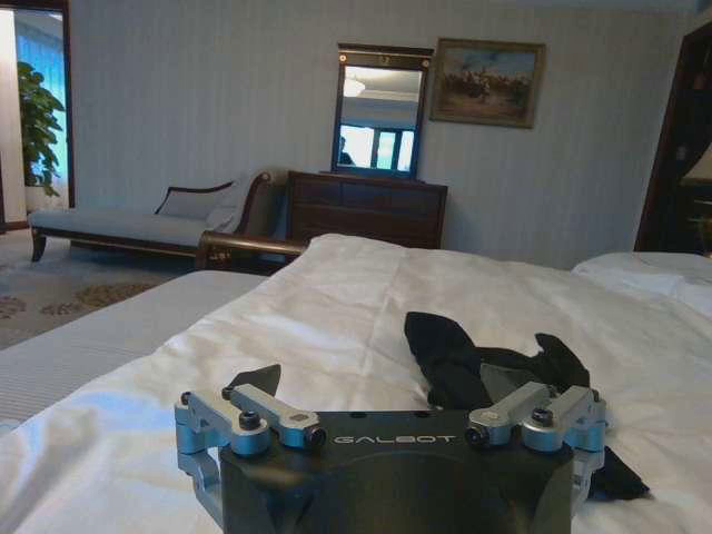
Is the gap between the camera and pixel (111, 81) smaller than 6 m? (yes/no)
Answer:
Yes.
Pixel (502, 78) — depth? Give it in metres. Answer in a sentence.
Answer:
I'd say 3.36 m.
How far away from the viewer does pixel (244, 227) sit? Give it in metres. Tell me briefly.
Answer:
Approximately 3.08 m.
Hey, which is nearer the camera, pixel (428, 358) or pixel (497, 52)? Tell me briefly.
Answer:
Closer: pixel (428, 358)
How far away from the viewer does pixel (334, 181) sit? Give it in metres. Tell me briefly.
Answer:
Somewhere near 3.18 m.
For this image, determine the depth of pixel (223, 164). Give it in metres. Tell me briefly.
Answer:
Roughly 3.74 m.
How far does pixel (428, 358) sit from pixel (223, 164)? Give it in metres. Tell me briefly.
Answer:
Best guess: 3.56 m.
